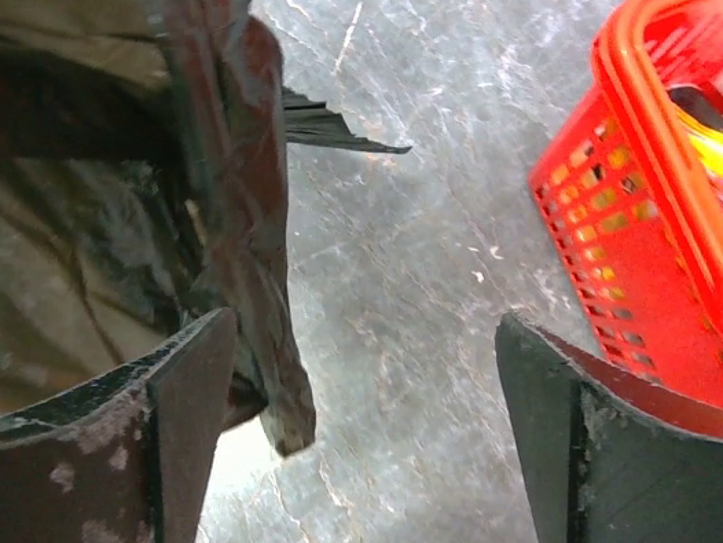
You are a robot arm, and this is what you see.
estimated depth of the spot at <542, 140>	0.455 meters
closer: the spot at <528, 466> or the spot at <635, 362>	The spot at <528, 466>
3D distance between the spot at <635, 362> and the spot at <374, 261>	0.209 meters
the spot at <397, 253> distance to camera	0.450 meters
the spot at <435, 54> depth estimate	0.457 meters
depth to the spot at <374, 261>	0.450 meters
